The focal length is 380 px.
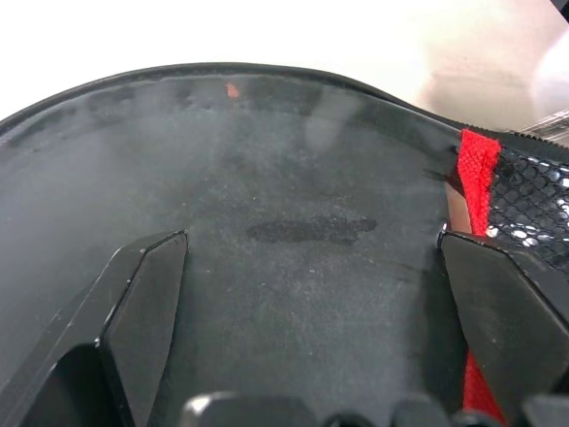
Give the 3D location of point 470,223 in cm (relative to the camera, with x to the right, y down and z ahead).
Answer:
(5.2, 0.3, 10.7)

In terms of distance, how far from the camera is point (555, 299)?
0.06 metres

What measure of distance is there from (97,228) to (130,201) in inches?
0.50

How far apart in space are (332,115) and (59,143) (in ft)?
0.31

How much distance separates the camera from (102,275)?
72 mm

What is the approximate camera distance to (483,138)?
0.351ft

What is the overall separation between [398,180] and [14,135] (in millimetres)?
131

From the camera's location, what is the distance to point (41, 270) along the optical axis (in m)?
0.10

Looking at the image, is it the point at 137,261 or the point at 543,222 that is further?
the point at 543,222

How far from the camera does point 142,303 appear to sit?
70 mm

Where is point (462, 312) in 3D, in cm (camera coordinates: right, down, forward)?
(4.1, 2.3, 8.9)

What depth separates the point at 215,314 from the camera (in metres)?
0.10

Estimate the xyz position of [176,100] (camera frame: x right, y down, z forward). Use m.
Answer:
(-0.040, -0.042, 0.143)

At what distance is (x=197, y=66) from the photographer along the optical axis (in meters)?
0.15

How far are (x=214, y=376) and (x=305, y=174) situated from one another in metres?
0.07

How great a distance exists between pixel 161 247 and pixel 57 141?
0.07 meters

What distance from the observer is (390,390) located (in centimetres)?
8.6

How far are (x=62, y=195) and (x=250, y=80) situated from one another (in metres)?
0.08

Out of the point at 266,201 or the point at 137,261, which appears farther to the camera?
the point at 266,201

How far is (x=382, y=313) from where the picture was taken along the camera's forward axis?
0.10 metres
